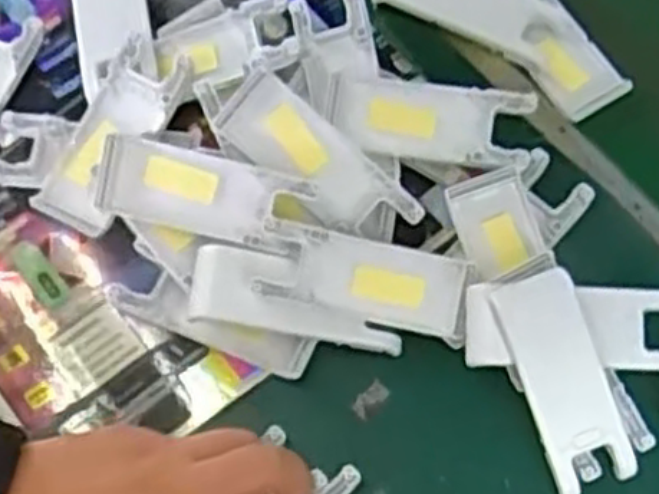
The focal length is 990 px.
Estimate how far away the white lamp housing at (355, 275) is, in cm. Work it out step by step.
Edges: (267, 232), (467, 278)
Real span ≈ 9.9 cm
Span in pixels = √((467 - 267)² + (278 - 232)²) = 205 px
Depth = focal length × real span / span in pixels = 990 × 9.9 / 205 = 47.8 cm
